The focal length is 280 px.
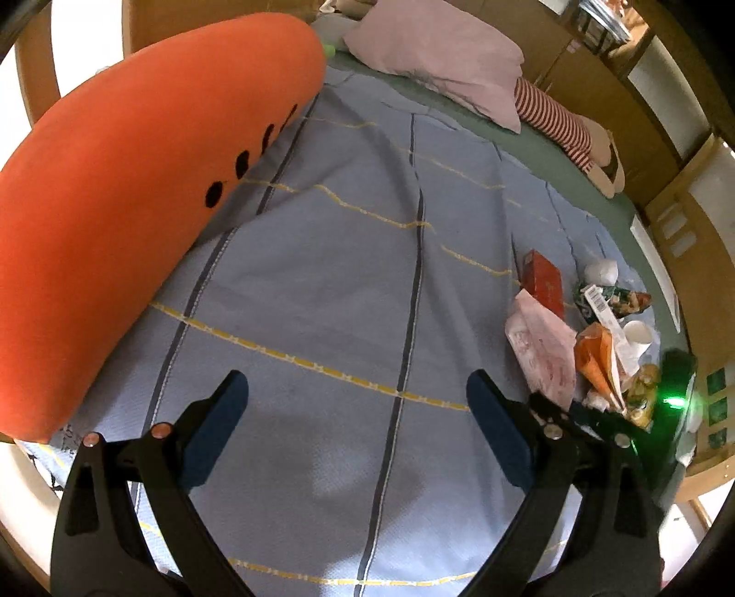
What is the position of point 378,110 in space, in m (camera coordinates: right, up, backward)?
(0.035, 0.292, -0.374)

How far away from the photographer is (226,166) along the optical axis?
16.0 cm

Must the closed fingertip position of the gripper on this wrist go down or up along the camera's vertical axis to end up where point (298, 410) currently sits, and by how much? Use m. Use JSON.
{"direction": "down", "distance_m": 0.040}

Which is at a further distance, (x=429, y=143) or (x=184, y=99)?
(x=429, y=143)

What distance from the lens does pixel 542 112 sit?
2.033 ft

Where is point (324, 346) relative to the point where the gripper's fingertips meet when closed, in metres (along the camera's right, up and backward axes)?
(-0.023, -0.001, -0.066)

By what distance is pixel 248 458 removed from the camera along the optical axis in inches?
5.84

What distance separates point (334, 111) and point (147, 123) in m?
0.31

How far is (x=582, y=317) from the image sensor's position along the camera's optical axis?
1.002ft

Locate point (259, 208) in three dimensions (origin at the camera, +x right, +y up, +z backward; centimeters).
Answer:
(-8.6, 7.7, -23.1)

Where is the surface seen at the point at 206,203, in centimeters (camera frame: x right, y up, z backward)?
(-9.9, 6.1, -15.9)

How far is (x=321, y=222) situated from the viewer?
0.787 feet

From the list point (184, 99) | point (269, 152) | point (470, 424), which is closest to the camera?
point (184, 99)

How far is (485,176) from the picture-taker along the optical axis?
1.213 feet

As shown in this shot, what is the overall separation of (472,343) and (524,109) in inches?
33.98

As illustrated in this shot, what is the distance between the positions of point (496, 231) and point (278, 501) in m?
0.35

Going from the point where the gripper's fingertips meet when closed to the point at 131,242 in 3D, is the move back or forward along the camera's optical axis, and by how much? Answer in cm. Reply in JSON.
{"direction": "back", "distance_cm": 2.1}

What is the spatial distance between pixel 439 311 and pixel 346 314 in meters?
0.08

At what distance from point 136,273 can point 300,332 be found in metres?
0.12

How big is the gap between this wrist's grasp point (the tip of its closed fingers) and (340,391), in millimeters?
63

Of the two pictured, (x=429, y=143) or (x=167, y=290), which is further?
(x=429, y=143)

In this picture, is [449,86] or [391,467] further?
[449,86]

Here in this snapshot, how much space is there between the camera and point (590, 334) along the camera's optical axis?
24.1cm

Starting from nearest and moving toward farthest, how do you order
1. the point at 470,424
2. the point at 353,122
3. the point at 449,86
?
the point at 470,424 < the point at 353,122 < the point at 449,86

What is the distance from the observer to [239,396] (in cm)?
9.9

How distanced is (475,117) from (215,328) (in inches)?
26.00

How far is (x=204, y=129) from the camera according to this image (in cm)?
12.5
